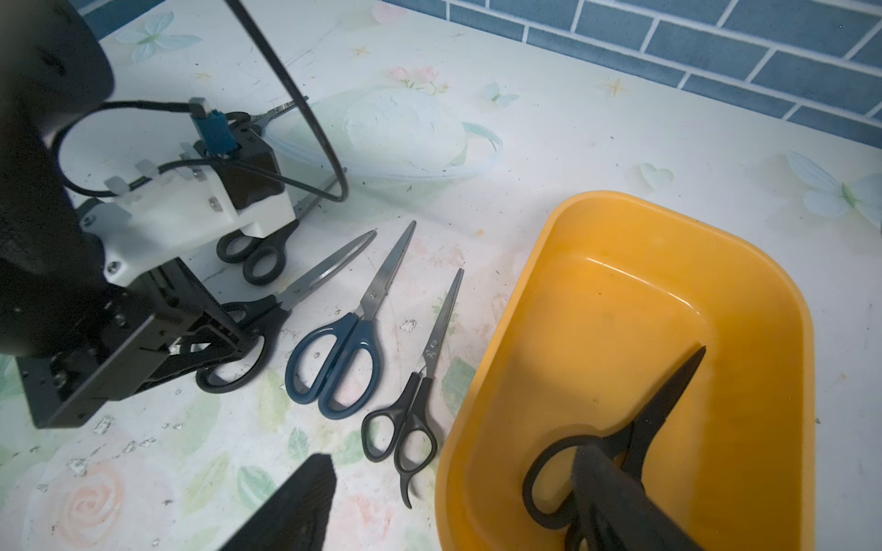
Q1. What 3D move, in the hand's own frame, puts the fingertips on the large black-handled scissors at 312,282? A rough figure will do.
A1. The hand-frame displacement from the fingertips to the large black-handled scissors at 312,282 is 0.12 m left, 0.03 m down and 0.18 m forward.

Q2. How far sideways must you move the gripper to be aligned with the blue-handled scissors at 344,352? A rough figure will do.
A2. Close to 0.08 m left.

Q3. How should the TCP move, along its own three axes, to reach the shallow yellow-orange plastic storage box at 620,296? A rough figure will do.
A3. Go 0.15 m right, 0.04 m down and 0.17 m forward.

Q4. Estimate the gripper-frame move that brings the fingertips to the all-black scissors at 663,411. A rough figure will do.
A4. Using the gripper's own axes, the move from the fingertips to the all-black scissors at 663,411 is 0.15 m right, 0.08 m down and 0.10 m forward.

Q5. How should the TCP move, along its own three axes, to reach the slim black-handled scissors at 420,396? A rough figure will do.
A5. In the gripper frame, the offset from the fingertips to the slim black-handled scissors at 420,396 is 0.02 m left, 0.08 m down and 0.11 m forward.

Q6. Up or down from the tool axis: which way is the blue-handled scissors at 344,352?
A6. To aim directly at the blue-handled scissors at 344,352, the end effector must shift, in its own frame, down.

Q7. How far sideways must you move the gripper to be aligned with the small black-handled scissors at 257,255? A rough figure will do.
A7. Close to 0.17 m left.

